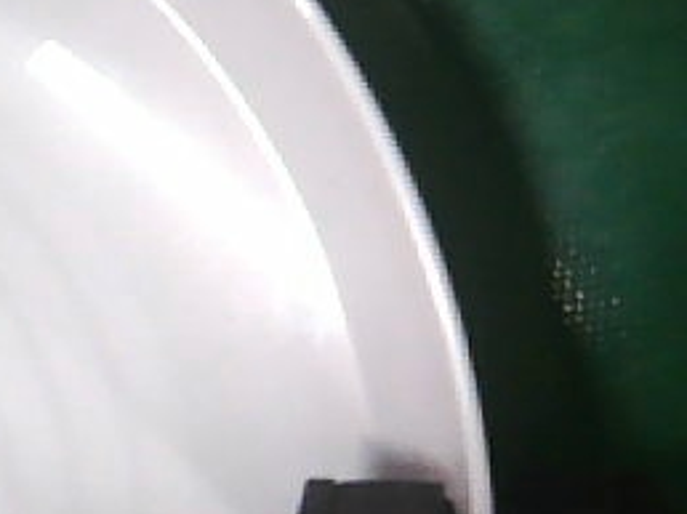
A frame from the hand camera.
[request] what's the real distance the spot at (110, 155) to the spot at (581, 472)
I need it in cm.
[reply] A straight line from the spot at (110, 155) to the spot at (581, 472) would be 5.6 centimetres long.
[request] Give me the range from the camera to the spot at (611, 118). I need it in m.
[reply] The estimated depth of the spot at (611, 118) from the camera is 0.124 metres.
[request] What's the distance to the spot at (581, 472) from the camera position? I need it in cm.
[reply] The spot at (581, 472) is at a depth of 13.0 centimetres.
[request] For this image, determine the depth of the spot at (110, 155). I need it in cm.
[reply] The distance between the lens and the spot at (110, 155) is 13.0 centimetres.
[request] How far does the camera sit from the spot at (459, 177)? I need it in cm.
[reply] The z-distance from the camera to the spot at (459, 177) is 12.9 centimetres.
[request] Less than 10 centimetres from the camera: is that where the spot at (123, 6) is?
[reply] nope
